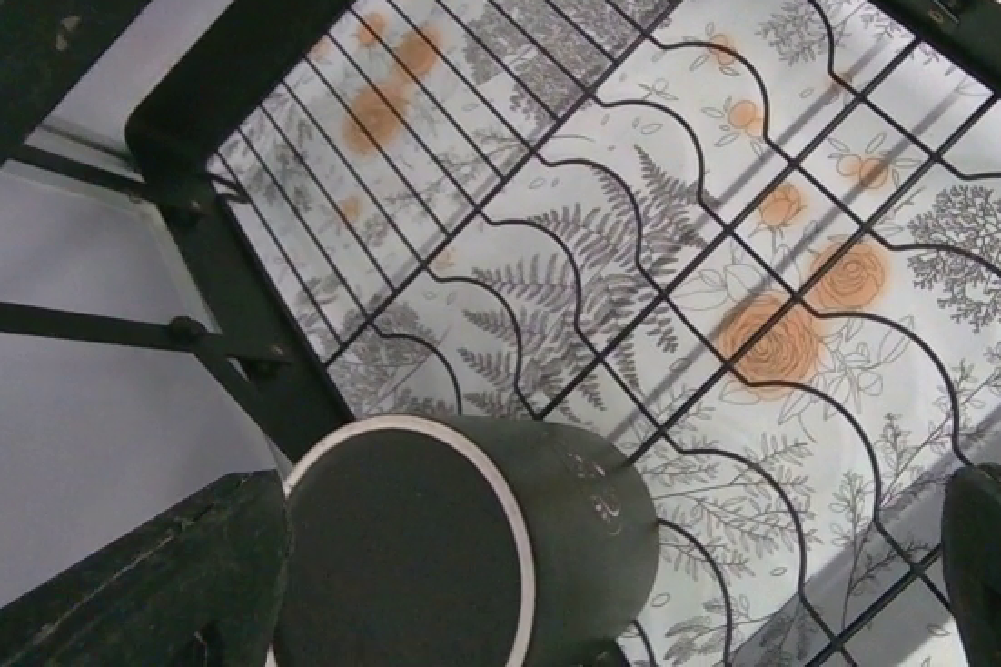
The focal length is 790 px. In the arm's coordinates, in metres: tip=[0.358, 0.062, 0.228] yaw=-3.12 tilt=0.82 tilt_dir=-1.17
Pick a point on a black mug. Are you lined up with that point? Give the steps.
Black mug: at (442, 549)
Going straight down, the gripper lands at: (833, 490)
Offset right in the image ≈ -0.078 m
Offset up in the image ≈ -0.012 m
Image right, in the arm's axes = (cos(yaw), sin(yaw)) = (cos(-3.12), sin(-3.12)) = (-1.000, -0.022)
Image up, in the arm's axes = (-sin(yaw), cos(yaw)) = (0.022, -1.000)
Move = offset right × image right + offset up × image up = -0.078 × (-1.000, -0.022) + (-0.012) × (0.022, -1.000) = (0.078, 0.014) m
Goal = tip + move = (0.358, 0.062) + (0.078, 0.014) = (0.436, 0.076) m
Length of the move = √(0.078² + 0.014²) = 0.079 m
Lined up (within 0.02 m)? 0.079 ≥ 0.02, so no
